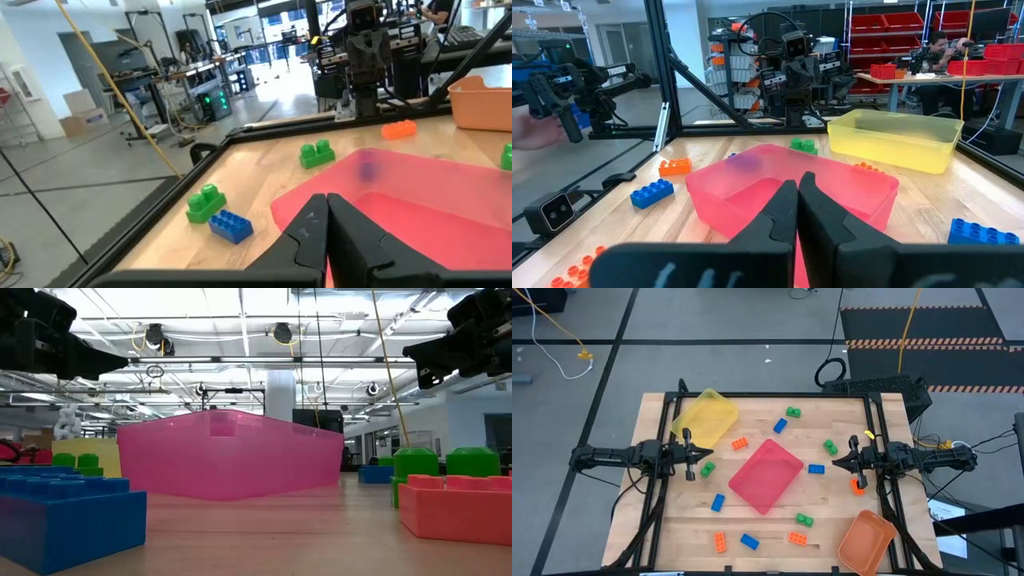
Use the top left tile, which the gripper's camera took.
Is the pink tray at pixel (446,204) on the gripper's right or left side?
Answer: Right.
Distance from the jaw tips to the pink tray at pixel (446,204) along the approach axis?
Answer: 9.3 in.
